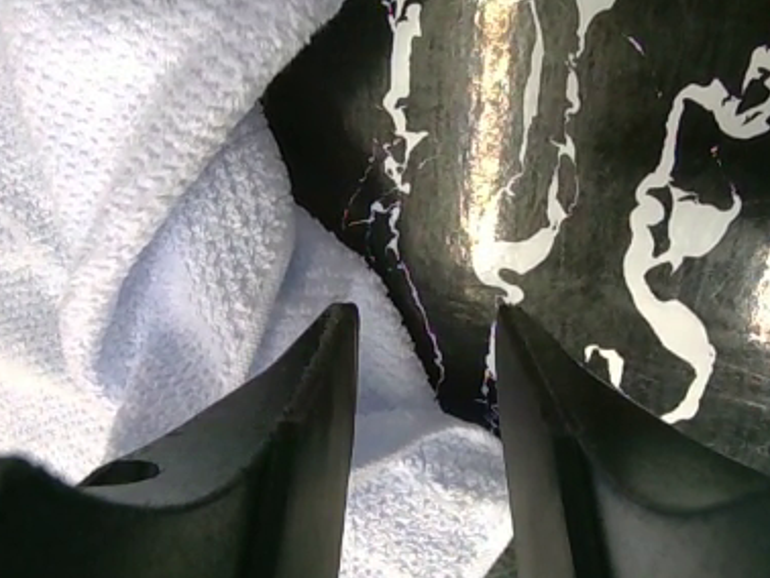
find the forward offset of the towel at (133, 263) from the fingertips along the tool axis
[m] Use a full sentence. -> The approach-axis offset between the TCP and the towel is 0.040 metres.
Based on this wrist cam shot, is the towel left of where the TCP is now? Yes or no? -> yes
